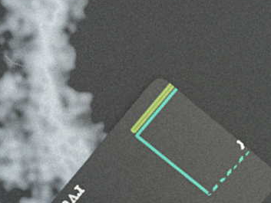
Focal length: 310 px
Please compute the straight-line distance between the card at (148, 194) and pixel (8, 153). About 4.8 centimetres.
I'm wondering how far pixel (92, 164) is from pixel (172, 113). About 3.1 centimetres.
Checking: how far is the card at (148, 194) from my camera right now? About 10.4 centimetres.
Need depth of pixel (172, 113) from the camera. About 10.0 centimetres.
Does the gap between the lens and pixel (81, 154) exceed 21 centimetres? No.
